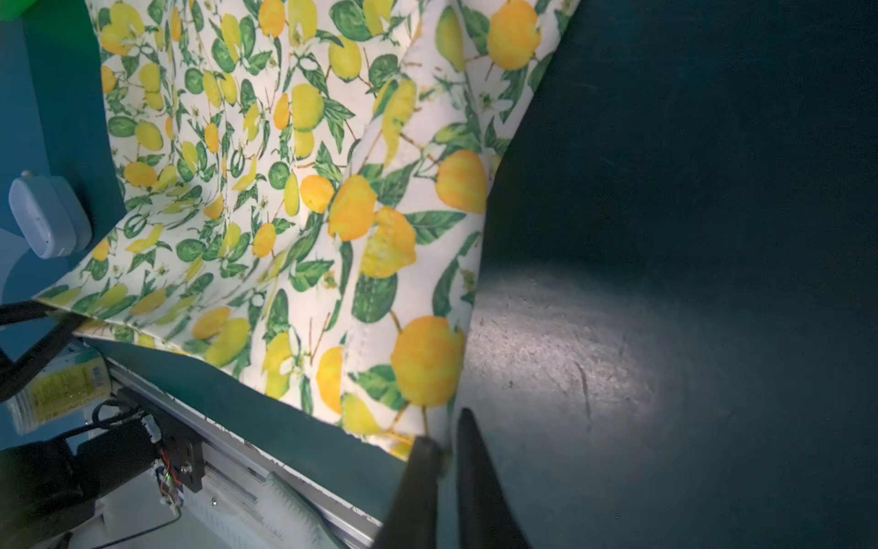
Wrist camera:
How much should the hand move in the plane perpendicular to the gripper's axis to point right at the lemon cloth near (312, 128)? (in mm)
left: 76 millimeters and up: 74 millimeters
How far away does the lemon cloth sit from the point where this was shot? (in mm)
183 millimeters
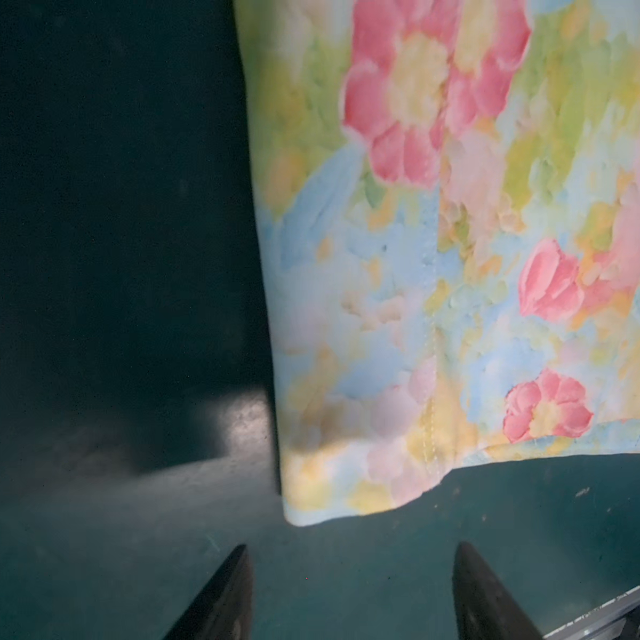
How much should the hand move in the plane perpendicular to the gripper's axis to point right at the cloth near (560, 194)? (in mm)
right: 70 millimeters and up: 72 millimeters
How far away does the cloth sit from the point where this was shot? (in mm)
122 millimeters
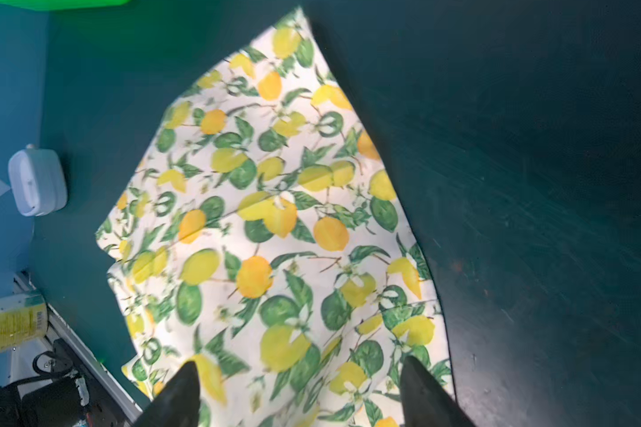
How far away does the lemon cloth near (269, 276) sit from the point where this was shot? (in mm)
175 millimeters
